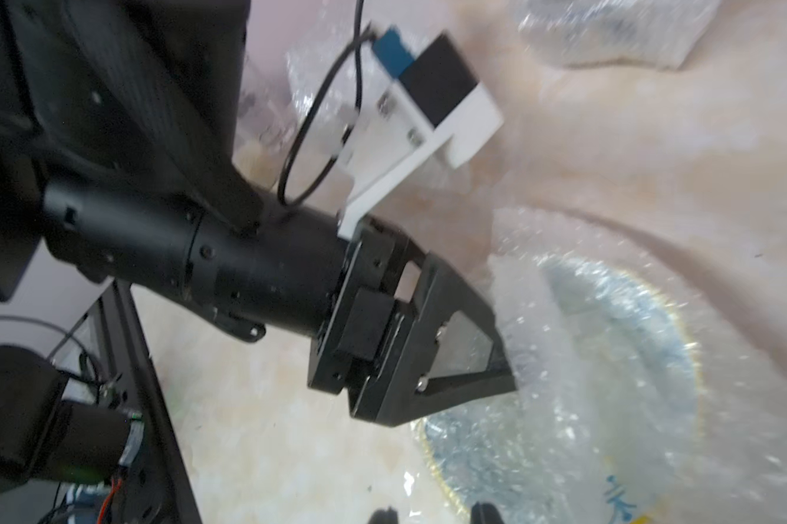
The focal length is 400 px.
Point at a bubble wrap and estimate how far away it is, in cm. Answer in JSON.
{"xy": [591, 13], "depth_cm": 26.6}
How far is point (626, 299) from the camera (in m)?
0.16
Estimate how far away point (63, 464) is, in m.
0.32
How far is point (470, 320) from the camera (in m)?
0.17
